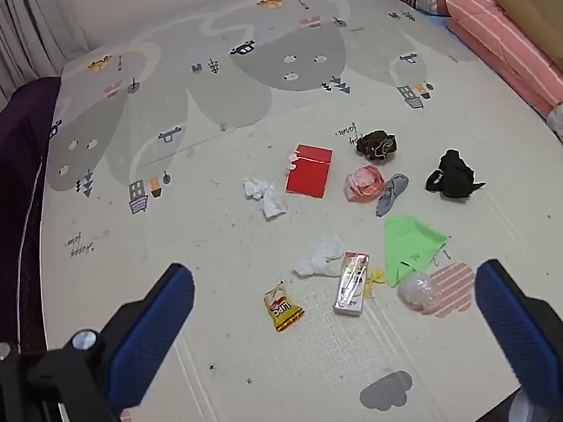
Horizontally in the image, the cardboard box at x=556, y=17 is, relative to the grey sock at x=391, y=194, to the right.
Carrying the green bag at x=410, y=249 to the cardboard box at x=556, y=17 means a horizontal move to the right in the frame.
To reach the cardboard box at x=556, y=17, the yellow snack packet at x=282, y=306 would have to move horizontally in the image, toward the right.
For the white carton at x=352, y=292 versus the grey sock at x=391, y=194 in the camera frame, the vertical direction is down.
Horizontal move in the image needed to bring the brown scrunchie at x=377, y=144 to the cardboard box at x=556, y=17: right.
Along the image's vertical axis, the yellow snack packet at x=282, y=306 is displaced from the red box at x=309, y=170 in this direction: down.
compared to the red box at x=309, y=170, the cardboard box at x=556, y=17 is more to the right in this shot.
In this shot, the vertical image direction of the white carton at x=352, y=292 with respect to the cardboard box at x=556, y=17 is down.
